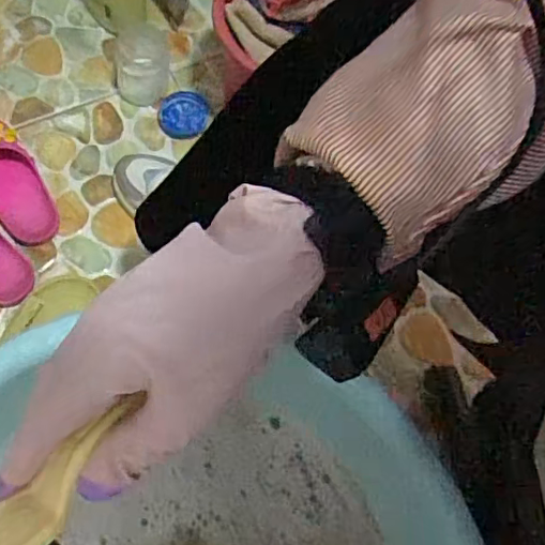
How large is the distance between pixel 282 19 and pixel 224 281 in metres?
0.56

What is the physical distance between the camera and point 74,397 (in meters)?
0.27

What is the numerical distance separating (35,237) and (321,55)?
48.4cm

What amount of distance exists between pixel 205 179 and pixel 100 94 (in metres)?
0.40

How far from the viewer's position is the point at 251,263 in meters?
0.28

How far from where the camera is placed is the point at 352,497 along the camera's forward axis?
53.7 centimetres

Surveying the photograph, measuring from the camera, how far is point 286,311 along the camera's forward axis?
281mm

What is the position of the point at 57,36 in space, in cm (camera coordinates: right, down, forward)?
(-32.6, -35.5, 88.0)

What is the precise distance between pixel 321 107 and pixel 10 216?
22.50 inches

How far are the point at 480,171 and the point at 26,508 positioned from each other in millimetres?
268

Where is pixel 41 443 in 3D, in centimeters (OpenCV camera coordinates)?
(-10.5, 7.6, 26.7)

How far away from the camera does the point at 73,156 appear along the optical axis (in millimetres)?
829

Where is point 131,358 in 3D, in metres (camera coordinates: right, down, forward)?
(-0.062, 0.036, 0.260)

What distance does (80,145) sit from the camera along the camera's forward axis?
835 millimetres

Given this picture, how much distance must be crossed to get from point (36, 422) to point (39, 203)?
22.47 inches

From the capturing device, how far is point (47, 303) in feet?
2.37

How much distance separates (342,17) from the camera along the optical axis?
42.8cm

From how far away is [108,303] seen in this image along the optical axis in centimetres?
28.4
